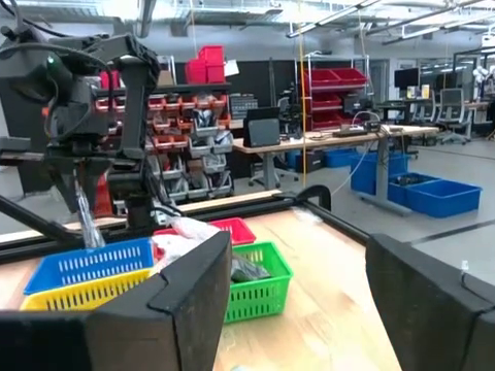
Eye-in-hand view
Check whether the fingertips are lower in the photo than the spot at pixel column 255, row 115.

Yes.

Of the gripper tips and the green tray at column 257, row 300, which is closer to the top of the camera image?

The gripper tips are closer to the top edge than the green tray at column 257, row 300.

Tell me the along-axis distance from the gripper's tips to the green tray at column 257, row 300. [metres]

About 0.229 metres along the axis.

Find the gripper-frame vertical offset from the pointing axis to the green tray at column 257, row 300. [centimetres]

The gripper should go 21.0 centimetres down.

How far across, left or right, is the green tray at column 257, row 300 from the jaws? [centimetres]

My estimate is 2.0 centimetres left.

